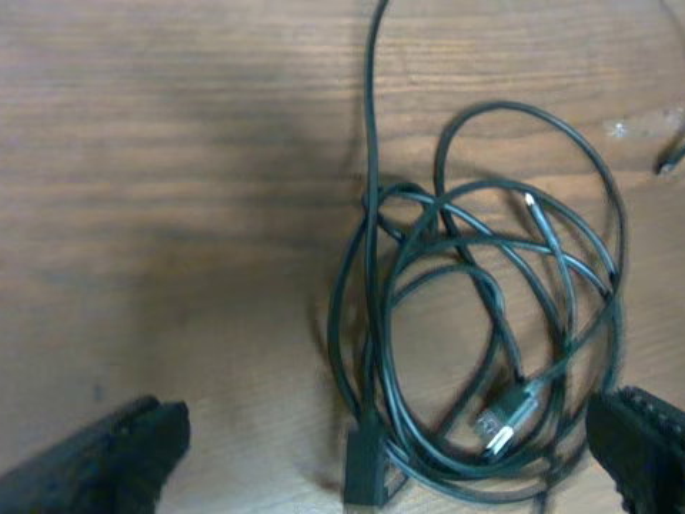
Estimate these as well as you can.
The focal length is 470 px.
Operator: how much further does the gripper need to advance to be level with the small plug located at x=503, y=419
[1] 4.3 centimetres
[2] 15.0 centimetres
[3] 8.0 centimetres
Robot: 3
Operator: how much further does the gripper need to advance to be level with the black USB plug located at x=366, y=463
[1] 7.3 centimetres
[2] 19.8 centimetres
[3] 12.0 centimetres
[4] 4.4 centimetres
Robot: 4
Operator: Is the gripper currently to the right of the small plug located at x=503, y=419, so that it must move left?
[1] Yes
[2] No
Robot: 2
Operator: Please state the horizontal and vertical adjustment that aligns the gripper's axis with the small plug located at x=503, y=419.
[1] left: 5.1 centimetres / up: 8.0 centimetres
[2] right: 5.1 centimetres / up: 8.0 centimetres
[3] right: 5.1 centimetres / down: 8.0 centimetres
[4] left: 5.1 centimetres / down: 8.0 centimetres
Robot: 3
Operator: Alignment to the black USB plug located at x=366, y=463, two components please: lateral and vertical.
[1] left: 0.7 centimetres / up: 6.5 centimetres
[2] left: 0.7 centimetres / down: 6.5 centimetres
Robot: 2
